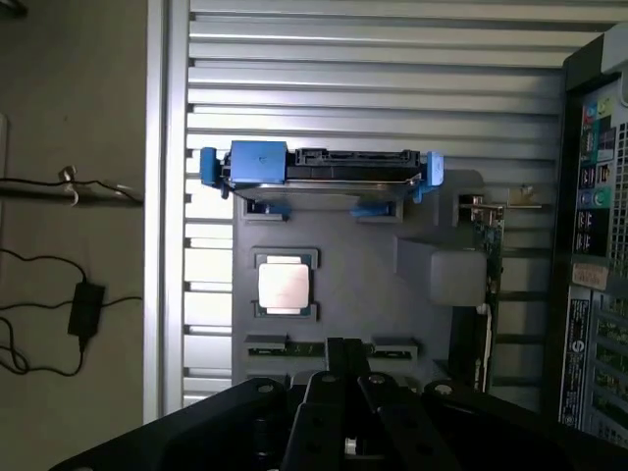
For this image, determine the depth of the ram @ (x=267, y=348). around 12.7 inches
For point (x=240, y=42) and point (x=79, y=441), whose distance to the camera is larger? point (x=79, y=441)
please estimate depth for point (x=68, y=283) around 47.3 inches
